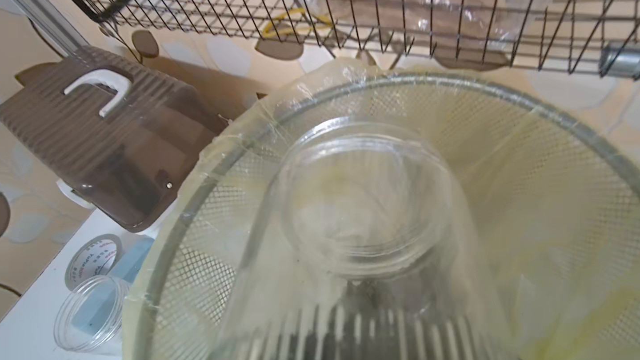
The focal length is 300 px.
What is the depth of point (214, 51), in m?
0.454
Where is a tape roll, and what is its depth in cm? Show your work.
Position in the image: (97, 257)
Edges: (65, 271), (122, 246)
Span in pixels = √((122 − 65)² + (271 − 246)²) = 62 px
Physical span ≈ 10.2 cm
Depth = focal length × physical span / span in pixels = 300 × 10.2 / 62 = 49.4 cm
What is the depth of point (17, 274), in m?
0.603
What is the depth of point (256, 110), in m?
0.223
